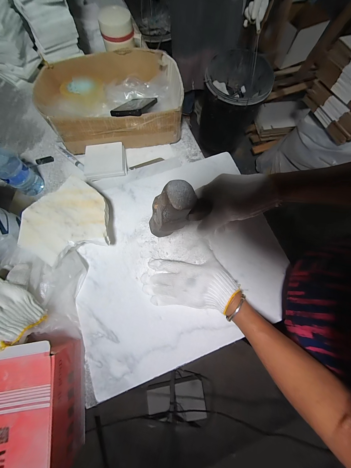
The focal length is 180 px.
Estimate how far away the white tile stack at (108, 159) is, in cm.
49.6
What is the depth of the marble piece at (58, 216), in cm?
37.2
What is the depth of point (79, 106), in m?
0.459
